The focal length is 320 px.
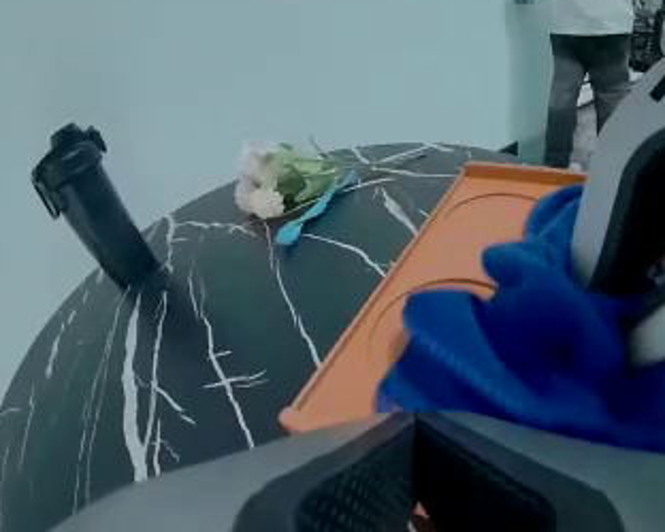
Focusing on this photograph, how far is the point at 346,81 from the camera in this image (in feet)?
3.817

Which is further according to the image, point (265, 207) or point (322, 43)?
point (322, 43)

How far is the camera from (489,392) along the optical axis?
0.301ft

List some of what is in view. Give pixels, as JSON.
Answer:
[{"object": "black tumbler", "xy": [101, 209]}]

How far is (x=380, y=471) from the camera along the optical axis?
0.274ft

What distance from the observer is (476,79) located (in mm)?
1405

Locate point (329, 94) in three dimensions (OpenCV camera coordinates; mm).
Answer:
(-33, -659, 1160)

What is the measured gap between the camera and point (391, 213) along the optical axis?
1.248 ft

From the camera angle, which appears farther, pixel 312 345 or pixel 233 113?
pixel 233 113

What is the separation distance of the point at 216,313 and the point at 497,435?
30.2 centimetres

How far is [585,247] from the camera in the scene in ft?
0.344

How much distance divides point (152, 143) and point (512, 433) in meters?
1.169

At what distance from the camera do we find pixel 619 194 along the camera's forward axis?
0.090 meters

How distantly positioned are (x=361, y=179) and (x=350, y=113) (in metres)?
0.906

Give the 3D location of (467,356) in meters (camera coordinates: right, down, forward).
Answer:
(0.045, 0.032, 0.101)

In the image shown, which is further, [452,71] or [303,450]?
[452,71]

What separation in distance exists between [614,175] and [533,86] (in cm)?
214.8

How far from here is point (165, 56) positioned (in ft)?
2.828
